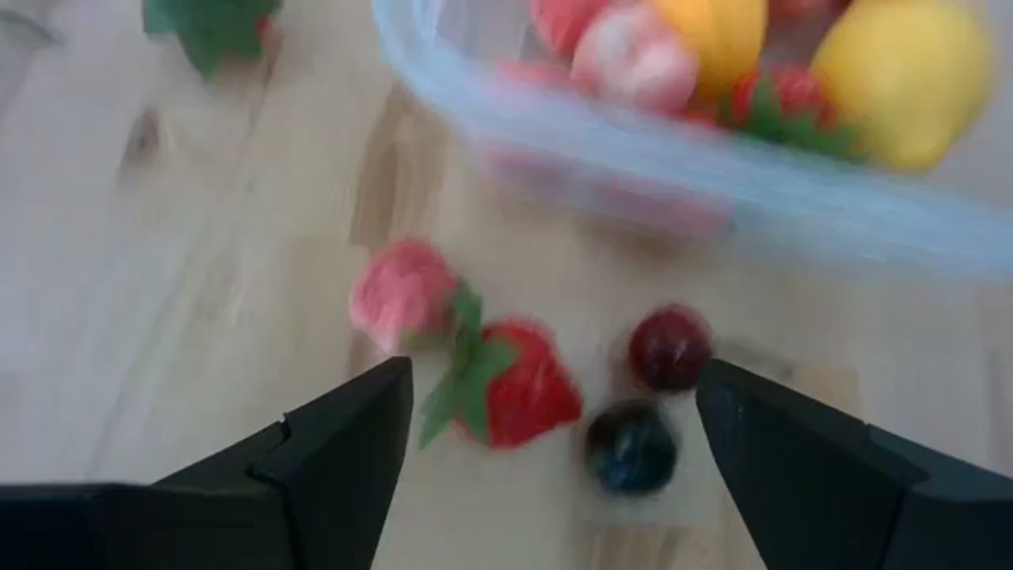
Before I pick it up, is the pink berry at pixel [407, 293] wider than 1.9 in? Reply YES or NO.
NO.

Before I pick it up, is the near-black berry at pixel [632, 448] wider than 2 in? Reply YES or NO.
NO.

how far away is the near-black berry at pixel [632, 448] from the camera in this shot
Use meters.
0.121 m.

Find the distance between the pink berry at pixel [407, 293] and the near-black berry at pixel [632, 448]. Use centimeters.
6.5 cm.

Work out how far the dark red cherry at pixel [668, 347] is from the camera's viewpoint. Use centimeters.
13.0 cm.

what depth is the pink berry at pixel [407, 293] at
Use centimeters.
12.5 cm.

